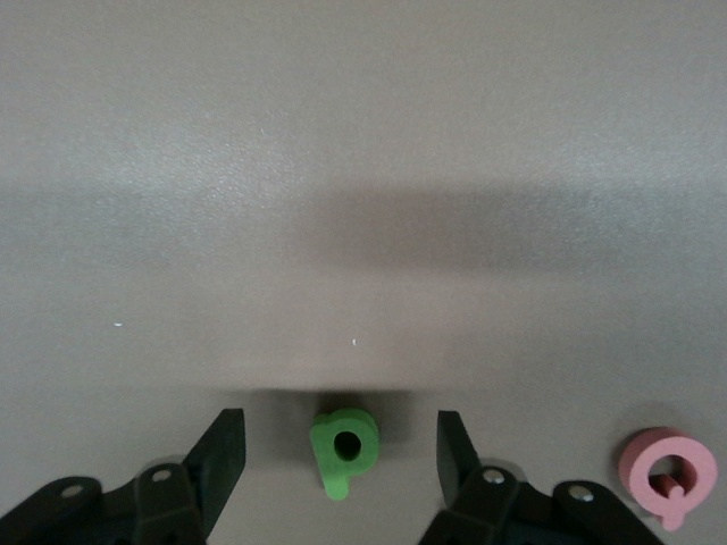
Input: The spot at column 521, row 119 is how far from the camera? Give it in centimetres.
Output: 15.4
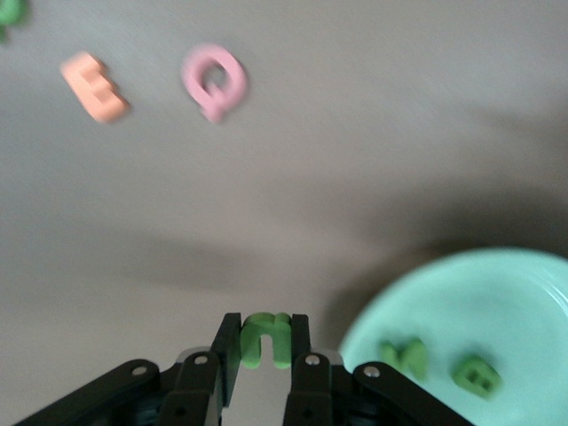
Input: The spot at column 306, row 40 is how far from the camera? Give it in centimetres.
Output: 19.7
